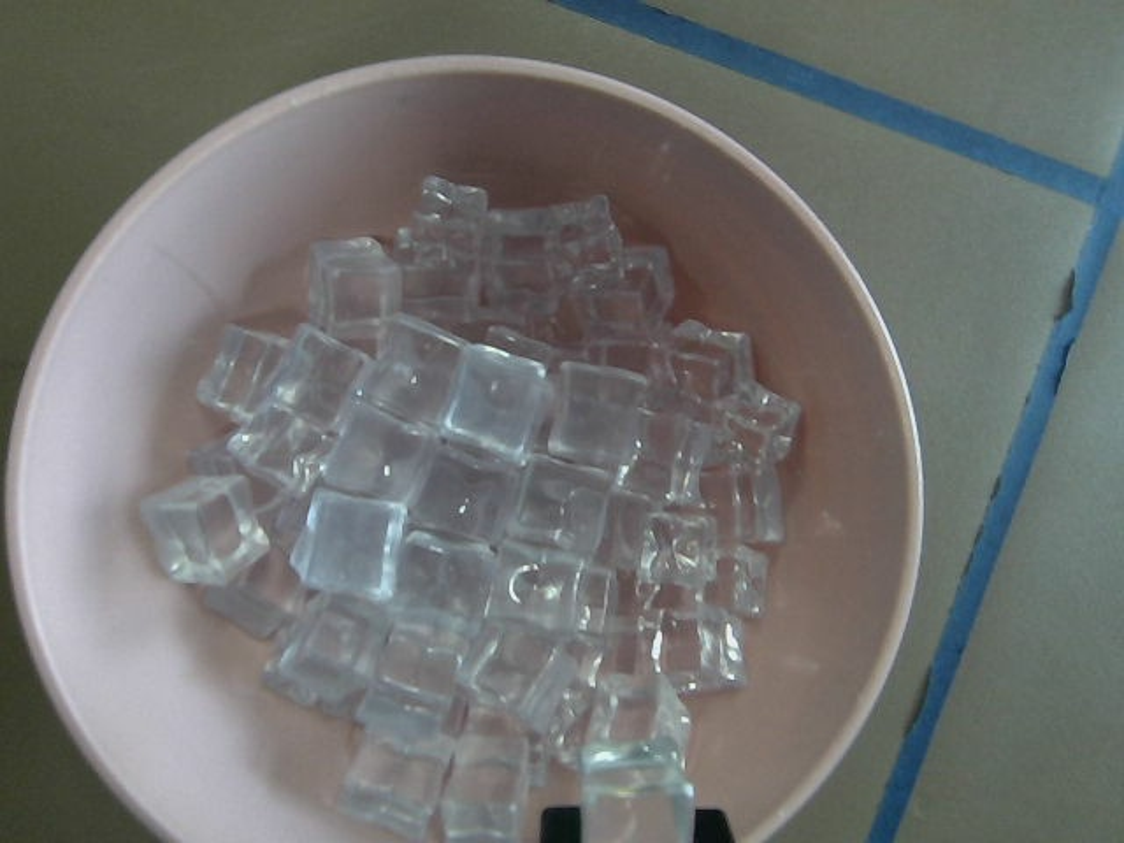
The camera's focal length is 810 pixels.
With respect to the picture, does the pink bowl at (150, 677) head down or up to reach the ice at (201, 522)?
up
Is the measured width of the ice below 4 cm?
Yes
